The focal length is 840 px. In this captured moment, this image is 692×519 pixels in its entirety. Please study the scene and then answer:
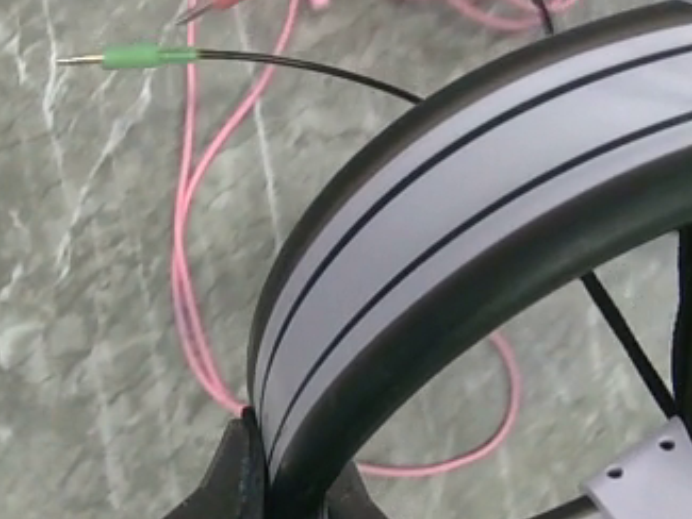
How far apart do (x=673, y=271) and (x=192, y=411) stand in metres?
0.37

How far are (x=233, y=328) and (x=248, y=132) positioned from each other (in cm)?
10.2

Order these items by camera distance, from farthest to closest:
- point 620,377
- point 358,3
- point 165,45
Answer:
1. point 620,377
2. point 358,3
3. point 165,45

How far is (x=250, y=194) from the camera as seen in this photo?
43.8 centimetres

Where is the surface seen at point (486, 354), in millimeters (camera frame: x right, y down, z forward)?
(85, 58, 504)

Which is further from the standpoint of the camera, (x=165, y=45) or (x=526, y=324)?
(x=526, y=324)

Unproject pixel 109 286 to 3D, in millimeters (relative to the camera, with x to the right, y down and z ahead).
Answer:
(-112, 13, 394)

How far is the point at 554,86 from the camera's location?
100 millimetres

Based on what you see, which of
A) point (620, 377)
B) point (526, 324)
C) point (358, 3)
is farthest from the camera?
point (620, 377)

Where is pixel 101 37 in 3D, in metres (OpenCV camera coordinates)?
(-0.117, -0.105, 0.409)

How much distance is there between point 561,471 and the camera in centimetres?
52.2

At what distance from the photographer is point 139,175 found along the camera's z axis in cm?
40.9

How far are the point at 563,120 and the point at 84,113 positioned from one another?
1.120 feet

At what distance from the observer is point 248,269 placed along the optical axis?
0.43 m

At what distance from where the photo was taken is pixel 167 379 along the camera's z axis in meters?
0.40

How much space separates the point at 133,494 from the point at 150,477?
0.01 m

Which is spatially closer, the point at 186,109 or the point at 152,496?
the point at 152,496

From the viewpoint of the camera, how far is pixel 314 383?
10.3cm

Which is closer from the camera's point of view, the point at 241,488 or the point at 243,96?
the point at 241,488

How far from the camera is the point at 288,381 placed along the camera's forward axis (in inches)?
4.32

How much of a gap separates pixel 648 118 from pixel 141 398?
1.111 feet

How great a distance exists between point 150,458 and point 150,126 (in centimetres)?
16.2

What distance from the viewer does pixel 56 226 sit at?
1.266 feet
